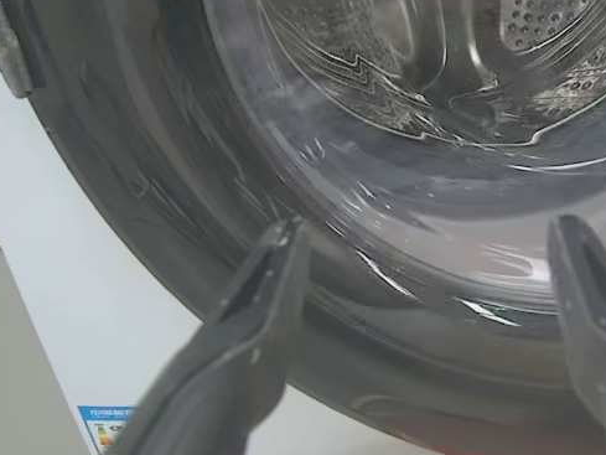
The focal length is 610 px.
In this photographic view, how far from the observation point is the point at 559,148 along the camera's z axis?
15.21 inches

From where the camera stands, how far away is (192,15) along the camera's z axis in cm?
33.2

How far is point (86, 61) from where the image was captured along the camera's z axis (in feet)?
1.04

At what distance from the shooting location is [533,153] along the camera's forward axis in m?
0.39

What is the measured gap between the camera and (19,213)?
41.6cm

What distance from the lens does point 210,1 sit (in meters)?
0.34

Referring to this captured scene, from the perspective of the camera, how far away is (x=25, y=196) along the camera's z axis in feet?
1.34

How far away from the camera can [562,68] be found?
0.38m

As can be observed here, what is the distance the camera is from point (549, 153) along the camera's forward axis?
38.7 centimetres

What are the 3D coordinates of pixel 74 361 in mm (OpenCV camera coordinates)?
(-163, 98, 496)

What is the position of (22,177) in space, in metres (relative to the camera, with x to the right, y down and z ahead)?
(-0.161, -0.030, 0.399)
